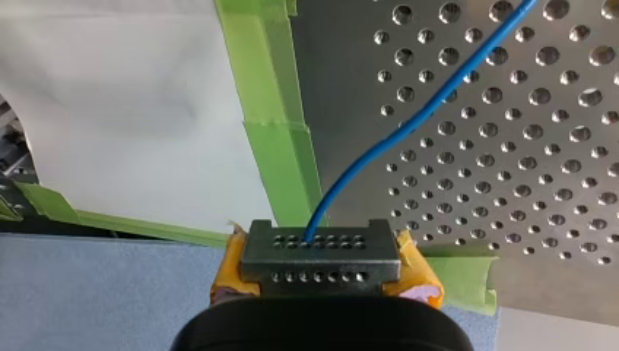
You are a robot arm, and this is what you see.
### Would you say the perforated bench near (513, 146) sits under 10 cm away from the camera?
Nope

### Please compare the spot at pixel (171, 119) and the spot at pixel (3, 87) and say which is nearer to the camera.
The spot at pixel (171, 119)

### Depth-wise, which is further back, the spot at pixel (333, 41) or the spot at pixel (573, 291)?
The spot at pixel (573, 291)

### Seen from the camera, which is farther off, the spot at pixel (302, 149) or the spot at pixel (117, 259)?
The spot at pixel (117, 259)

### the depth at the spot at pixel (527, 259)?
28.2 cm

